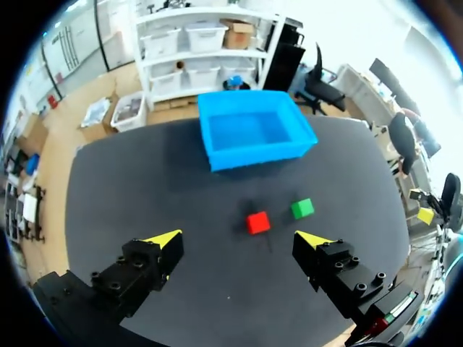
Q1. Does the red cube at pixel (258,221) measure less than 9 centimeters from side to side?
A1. Yes.

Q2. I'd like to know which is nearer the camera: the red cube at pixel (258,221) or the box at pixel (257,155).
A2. The red cube.

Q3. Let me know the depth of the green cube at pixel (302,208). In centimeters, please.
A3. Approximately 26.7 centimeters.

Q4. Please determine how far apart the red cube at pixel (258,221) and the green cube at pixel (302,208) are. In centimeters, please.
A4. Approximately 9.2 centimeters.

